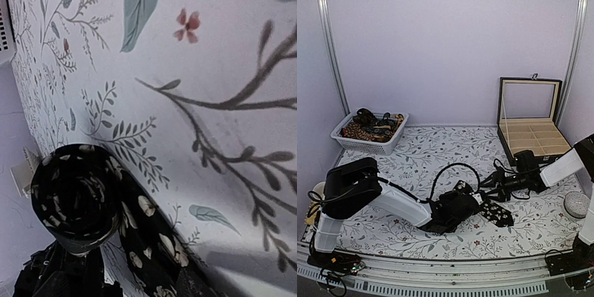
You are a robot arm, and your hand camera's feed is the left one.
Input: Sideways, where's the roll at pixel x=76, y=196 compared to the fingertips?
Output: Left by 3.0 centimetres
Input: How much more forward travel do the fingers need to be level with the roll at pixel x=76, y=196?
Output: 6.5 centimetres
